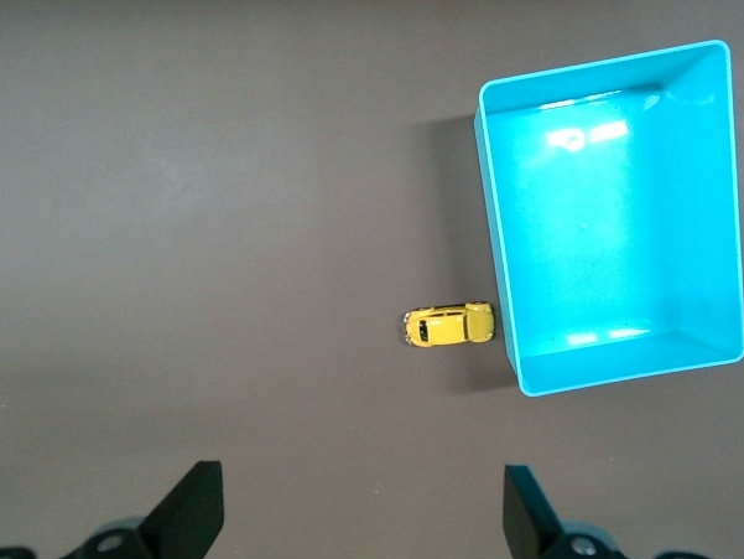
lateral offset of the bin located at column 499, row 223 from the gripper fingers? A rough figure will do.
Right: 12 cm

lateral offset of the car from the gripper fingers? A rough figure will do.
Right: 7 cm

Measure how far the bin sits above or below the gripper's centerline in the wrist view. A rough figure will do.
Up: 10 cm

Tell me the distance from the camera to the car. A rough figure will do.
57 cm

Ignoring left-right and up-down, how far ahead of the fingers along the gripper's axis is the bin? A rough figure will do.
35 cm

